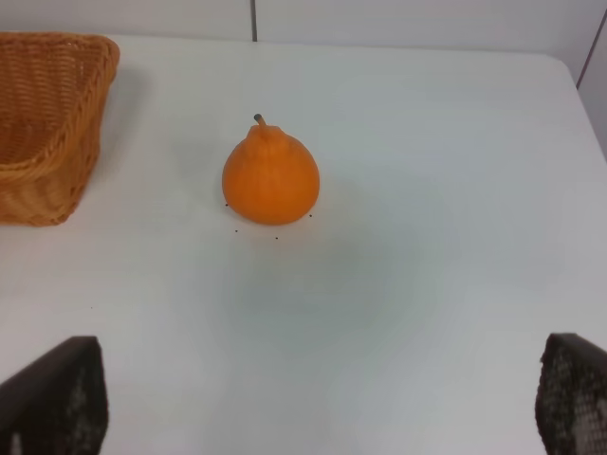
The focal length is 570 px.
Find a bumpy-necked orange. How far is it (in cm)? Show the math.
Location: (272, 179)
Edge pixels: (231, 153), (313, 205)
Size in pixels = sqrt((313 - 231)^2 + (205 - 153)^2) = 97 px
True size: about 8.3 cm
Distance = focal length * true size / size in pixels = 570 * 8.3 / 97 = 48.8 cm
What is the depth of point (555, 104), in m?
0.615
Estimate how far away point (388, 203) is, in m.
0.518
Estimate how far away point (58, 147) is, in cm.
45.4
